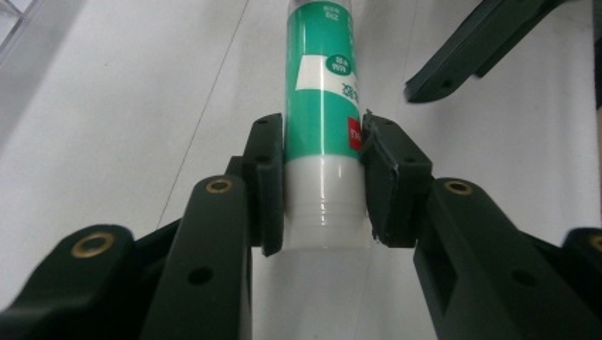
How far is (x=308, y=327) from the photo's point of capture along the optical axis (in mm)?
126

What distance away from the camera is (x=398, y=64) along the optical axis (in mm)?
165

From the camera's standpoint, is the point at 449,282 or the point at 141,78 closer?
the point at 449,282

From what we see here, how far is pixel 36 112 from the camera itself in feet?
0.461

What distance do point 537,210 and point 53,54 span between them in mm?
248

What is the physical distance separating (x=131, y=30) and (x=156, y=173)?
79mm

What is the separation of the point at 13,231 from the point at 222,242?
0.125 metres

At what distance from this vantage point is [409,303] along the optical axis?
132 mm

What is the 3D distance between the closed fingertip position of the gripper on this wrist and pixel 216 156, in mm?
56

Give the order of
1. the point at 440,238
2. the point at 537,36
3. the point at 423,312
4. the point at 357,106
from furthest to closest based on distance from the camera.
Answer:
the point at 537,36 → the point at 423,312 → the point at 357,106 → the point at 440,238

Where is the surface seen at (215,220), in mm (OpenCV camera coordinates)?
(-18, 10, 63)

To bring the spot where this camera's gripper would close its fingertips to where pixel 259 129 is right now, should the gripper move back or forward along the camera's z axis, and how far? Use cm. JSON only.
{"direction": "back", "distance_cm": 1.8}

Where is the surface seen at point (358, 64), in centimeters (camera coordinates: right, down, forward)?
(3.0, -5.6, 16.3)

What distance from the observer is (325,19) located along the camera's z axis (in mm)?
93

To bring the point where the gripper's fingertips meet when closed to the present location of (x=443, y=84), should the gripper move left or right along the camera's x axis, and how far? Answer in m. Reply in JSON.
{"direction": "right", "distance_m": 0.039}

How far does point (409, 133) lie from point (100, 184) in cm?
14.6

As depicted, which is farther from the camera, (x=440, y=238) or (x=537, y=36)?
(x=537, y=36)

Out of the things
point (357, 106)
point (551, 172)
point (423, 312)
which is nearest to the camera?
point (357, 106)

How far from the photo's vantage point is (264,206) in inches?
2.96

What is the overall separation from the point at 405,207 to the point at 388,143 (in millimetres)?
17

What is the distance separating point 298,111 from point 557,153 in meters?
0.152

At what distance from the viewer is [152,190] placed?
0.445ft

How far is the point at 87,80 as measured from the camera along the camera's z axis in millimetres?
147

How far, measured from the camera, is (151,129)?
143 mm

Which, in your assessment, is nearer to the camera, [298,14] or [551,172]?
[298,14]

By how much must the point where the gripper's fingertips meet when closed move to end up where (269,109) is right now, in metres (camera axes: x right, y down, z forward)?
(-0.020, -0.025, 0.044)

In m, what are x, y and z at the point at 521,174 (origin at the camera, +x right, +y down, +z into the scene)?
(0.111, 0.002, 0.153)
